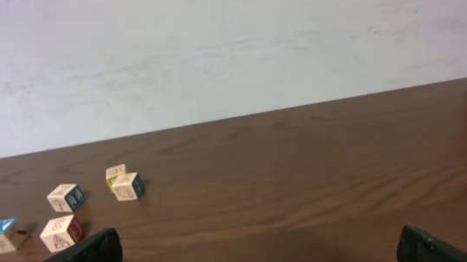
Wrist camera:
- Which lateral direction decreases the gripper's distance from the block at (61, 235)?
= left
- As seen in the frame, should the block at (61, 235) be carried up or down to reach the cube at (129, 187)?
= up
- What sideways direction in this view does the cube at (129, 187) need to be moved for it to be in line with the gripper?
= right
- Would advancing the gripper 50 centimeters along its pointing direction carry the fingertips beyond the point level with the cube at (129, 187)? Yes or no?
= yes
